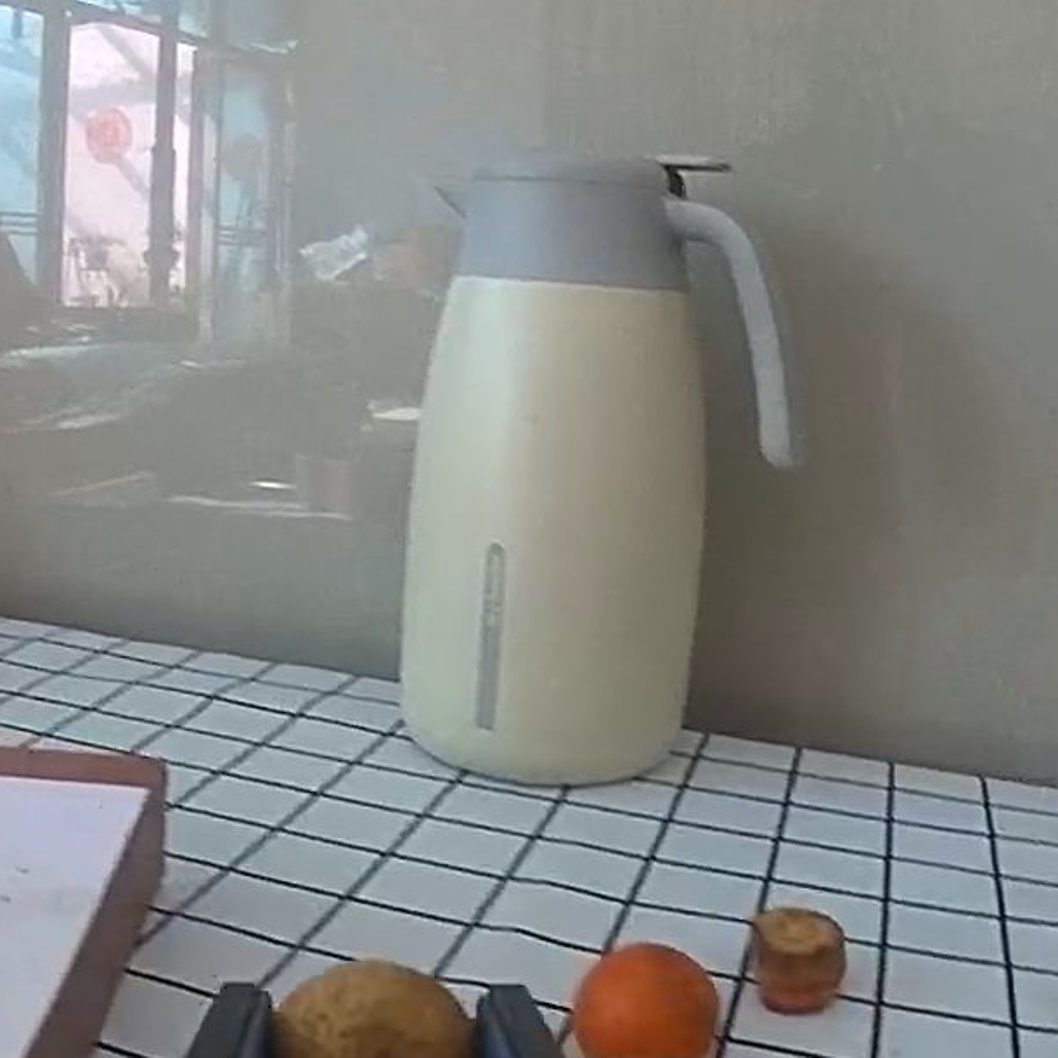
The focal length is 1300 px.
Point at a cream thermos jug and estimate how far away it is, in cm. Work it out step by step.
Position in the image: (556, 506)
Endpoints: (579, 782), (627, 160)
Apparent size = √((627 − 579)² + (782 − 160)²) = 624 px
Real size ≈ 26.3 cm
Depth = focal length × real size ÷ apparent size = 1300 × 26.3 ÷ 624 = 54.8 cm
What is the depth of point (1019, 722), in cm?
59.1
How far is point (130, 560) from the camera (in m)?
0.768
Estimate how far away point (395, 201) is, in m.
0.648
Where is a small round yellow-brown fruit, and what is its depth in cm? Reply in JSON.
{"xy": [373, 1046], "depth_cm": 12.6}
